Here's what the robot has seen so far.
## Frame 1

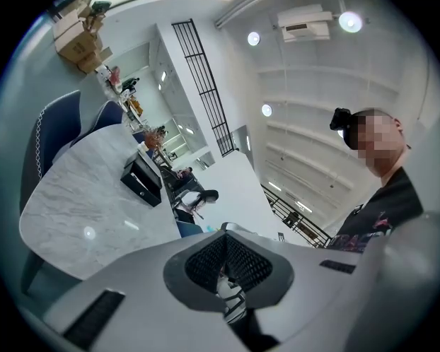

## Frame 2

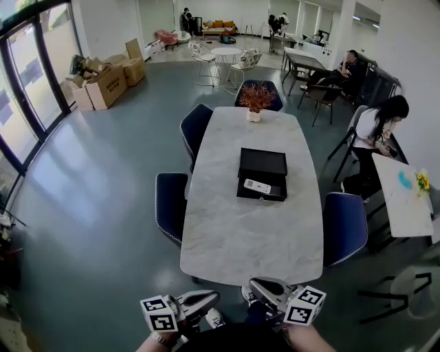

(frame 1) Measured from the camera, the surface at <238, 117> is 4.54 m away.
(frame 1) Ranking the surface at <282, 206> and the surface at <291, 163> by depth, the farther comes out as the surface at <291, 163>.
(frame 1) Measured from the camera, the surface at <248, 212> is 2.86 m away.
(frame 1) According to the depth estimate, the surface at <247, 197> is 3.18 m from the camera.
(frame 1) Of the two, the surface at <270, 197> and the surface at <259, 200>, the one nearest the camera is the surface at <259, 200>.
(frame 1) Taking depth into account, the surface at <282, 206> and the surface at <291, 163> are 2.45 m apart.
